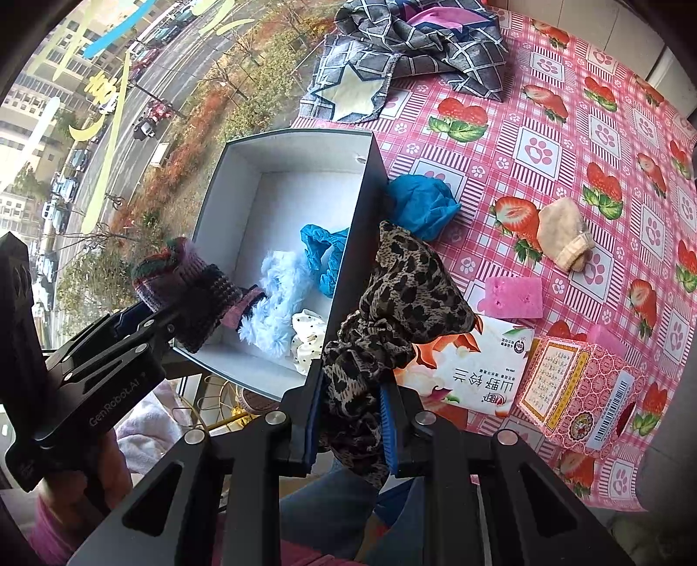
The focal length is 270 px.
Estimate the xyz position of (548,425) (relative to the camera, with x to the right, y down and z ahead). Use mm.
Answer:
(144, 94, 140)

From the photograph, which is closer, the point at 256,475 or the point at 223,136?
the point at 256,475

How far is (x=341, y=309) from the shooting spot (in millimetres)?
249

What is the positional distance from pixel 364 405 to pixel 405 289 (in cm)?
4.9

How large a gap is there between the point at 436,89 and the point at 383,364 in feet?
1.376

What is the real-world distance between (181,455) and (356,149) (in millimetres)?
305

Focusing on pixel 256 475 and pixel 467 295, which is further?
pixel 467 295

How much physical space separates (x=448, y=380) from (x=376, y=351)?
160 mm

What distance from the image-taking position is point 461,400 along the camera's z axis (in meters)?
0.224

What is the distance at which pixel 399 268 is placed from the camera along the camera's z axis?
114mm

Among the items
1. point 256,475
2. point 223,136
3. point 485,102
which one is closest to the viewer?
point 256,475

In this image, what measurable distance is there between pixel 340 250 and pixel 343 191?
10.2cm

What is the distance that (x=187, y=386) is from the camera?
2.796 feet

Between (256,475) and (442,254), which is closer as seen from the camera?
(256,475)

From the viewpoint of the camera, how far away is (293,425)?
7.2 cm

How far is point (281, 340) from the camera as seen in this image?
299mm

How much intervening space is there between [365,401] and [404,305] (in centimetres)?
4.1

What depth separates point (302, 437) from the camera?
0.067m

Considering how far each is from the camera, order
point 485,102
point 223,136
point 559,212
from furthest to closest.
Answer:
point 223,136
point 485,102
point 559,212

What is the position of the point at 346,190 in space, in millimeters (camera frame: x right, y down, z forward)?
(-6, -139, 331)

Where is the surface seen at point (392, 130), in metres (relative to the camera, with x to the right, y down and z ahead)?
(0.058, -0.235, 0.323)

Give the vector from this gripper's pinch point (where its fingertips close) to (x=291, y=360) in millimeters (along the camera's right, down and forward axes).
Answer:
(-79, 46, 207)

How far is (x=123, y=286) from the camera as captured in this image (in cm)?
220.0

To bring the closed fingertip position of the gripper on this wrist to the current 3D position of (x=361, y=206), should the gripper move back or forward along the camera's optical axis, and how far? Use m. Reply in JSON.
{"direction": "forward", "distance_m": 0.111}

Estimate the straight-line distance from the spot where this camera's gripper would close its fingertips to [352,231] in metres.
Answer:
0.141

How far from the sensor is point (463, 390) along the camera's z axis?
0.223 m

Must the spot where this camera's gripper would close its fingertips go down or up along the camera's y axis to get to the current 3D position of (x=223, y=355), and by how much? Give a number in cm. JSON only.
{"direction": "down", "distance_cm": 4.1}
